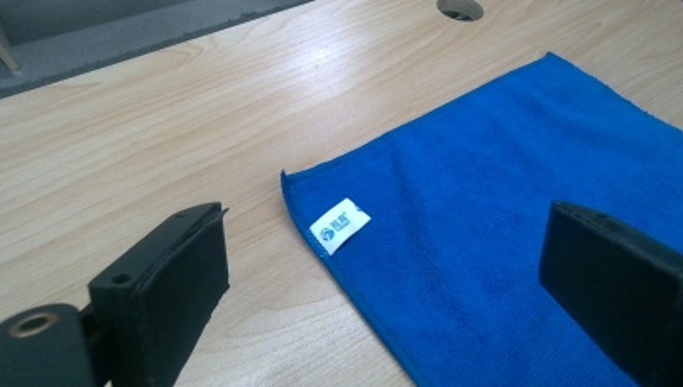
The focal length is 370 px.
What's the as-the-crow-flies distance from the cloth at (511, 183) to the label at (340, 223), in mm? Approx. 122 mm.
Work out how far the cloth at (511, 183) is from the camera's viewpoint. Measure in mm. Approx. 248 mm.
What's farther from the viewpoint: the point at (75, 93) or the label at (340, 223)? The point at (75, 93).
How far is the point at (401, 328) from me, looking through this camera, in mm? Approx. 188 mm.
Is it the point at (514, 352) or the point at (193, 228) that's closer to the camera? The point at (193, 228).
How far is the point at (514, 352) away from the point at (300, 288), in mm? Approx. 115 mm.
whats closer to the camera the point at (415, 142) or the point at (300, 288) The point at (300, 288).
